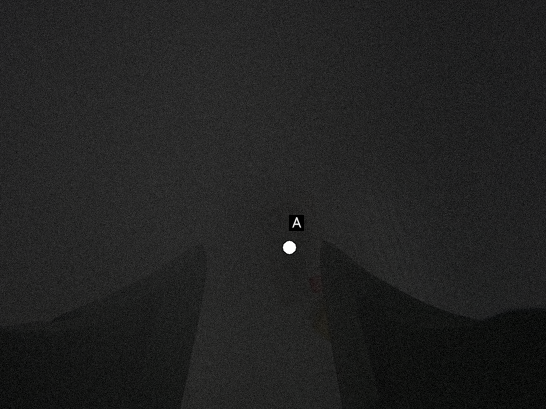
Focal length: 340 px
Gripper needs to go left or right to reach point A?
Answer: right
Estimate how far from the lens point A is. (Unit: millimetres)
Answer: 169 mm
